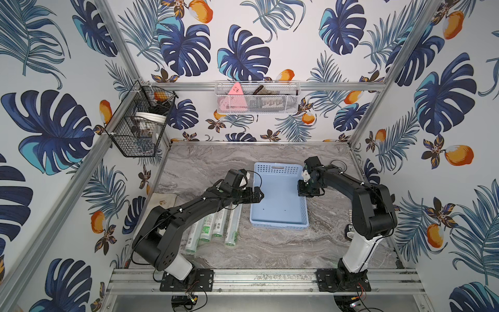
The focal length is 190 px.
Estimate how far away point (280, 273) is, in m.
0.782
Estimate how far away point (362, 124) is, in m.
1.128
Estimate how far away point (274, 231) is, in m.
0.886
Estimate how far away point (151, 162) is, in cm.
109.5
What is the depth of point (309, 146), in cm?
123.1
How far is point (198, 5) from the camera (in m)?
0.715
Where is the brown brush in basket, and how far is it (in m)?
(260, 90), 0.923 m
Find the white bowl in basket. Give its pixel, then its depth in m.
(156, 117), 0.815 m
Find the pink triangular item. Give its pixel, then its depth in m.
(236, 89), 0.900 m
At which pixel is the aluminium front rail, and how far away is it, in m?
(385, 282), 0.769 m
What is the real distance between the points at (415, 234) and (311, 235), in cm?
40.7
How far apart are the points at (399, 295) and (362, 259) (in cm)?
37.8
